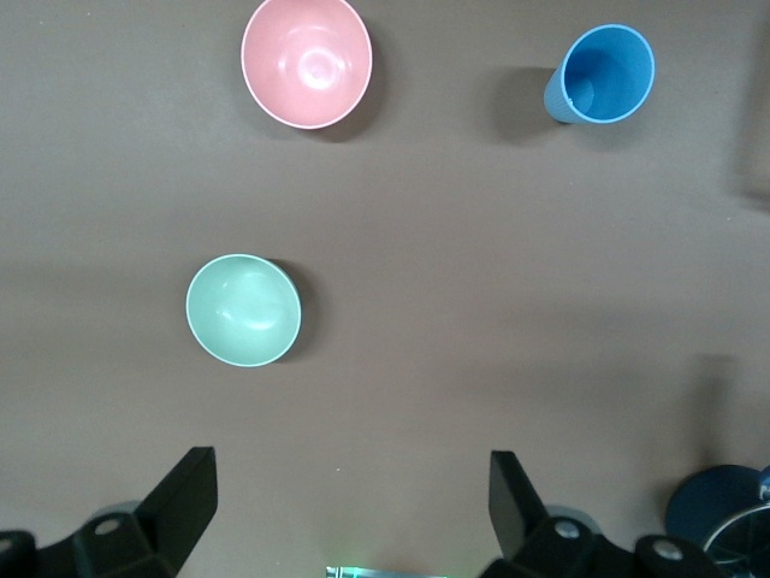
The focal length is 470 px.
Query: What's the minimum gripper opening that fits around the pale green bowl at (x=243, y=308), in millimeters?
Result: Roughly 135 mm.
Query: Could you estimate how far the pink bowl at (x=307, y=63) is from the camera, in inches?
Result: Its depth is about 20.2 in.
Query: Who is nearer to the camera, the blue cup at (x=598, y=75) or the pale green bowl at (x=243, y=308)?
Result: That would be the blue cup.
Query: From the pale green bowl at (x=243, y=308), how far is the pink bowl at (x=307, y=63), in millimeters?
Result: I get 299 mm.
